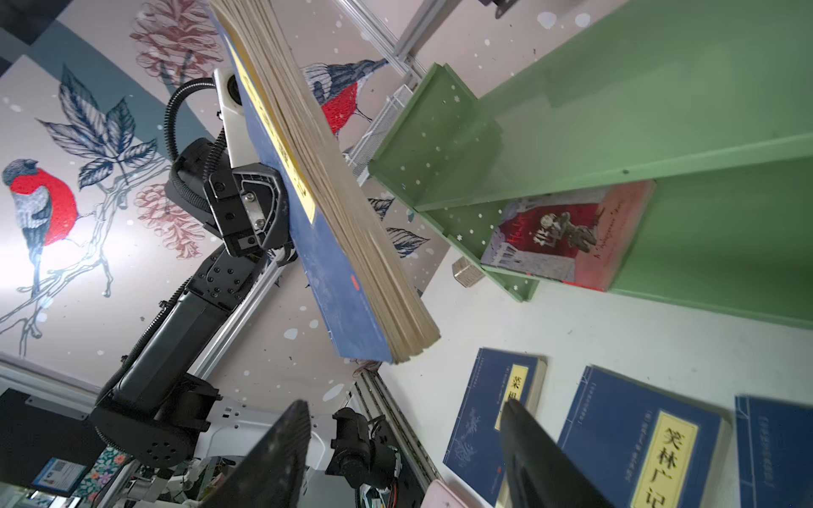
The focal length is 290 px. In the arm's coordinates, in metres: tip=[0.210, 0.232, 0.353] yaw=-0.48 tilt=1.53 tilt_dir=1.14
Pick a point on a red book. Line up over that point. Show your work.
Red book: pixel (568, 238)
Spot straight below the gripper: (518, 479)
Gap right in the picture ≈ 0.085 m
Gap up in the picture ≈ 0.247 m
Picture right, in the arm's axes = (cos(yaw), sin(yaw)) = (cos(-0.48), sin(-0.48)) = (0.887, -0.462)
Picture up, in the arm's axes = (-sin(yaw), cos(yaw)) = (0.462, 0.887)
Move = gap right × picture right + gap up × picture up = 0.085 × (0.887, -0.462) + 0.247 × (0.462, 0.887) = (0.190, 0.180) m
New position = tip + move = (0.210, 0.232) + (0.190, 0.180) = (0.400, 0.412) m
Distance to move = √(0.190² + 0.180²) = 0.262 m
Lined up to begin with (within 0.02 m)? 0.262 ≥ 0.02, so no
